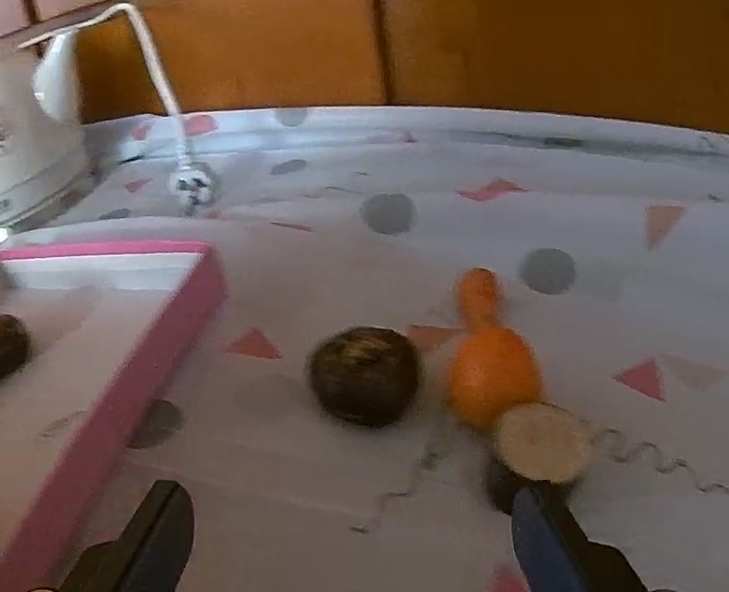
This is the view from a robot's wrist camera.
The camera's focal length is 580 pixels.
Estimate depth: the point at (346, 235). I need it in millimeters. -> About 340 mm.
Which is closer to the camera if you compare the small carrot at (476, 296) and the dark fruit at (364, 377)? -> The dark fruit.
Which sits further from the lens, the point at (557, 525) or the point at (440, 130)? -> The point at (440, 130).
